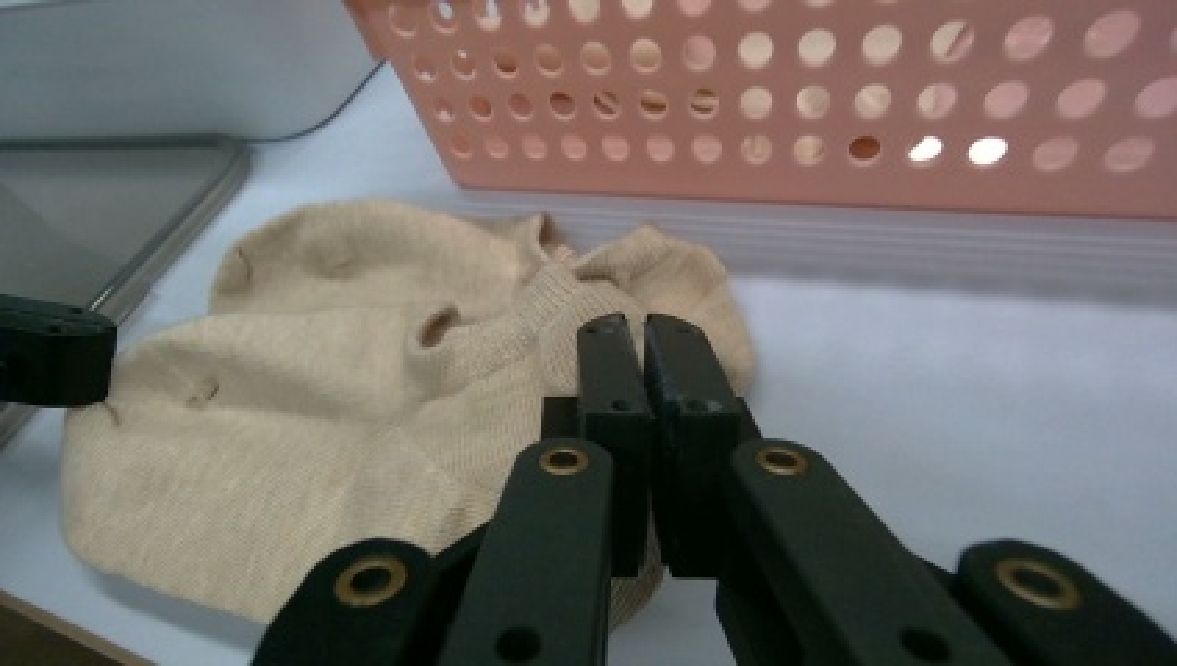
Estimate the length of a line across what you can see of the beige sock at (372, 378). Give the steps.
Real span ~ 17.9 cm
Opposite edges: (67, 531), (663, 233)
Apparent span = sqrt((663 - 67)**2 + (531 - 233)**2) = 666 px
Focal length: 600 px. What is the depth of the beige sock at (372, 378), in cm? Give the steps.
Depth = focal length * real span / apparent span = 600 * 17.9 / 666 = 16.1 cm
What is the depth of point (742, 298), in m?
0.176
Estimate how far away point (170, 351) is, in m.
0.178
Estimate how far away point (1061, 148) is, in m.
0.153
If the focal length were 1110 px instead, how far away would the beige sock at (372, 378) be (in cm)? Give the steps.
Depth = focal length * real span / apparent span = 1110 * 17.9 / 666 = 29.8 cm
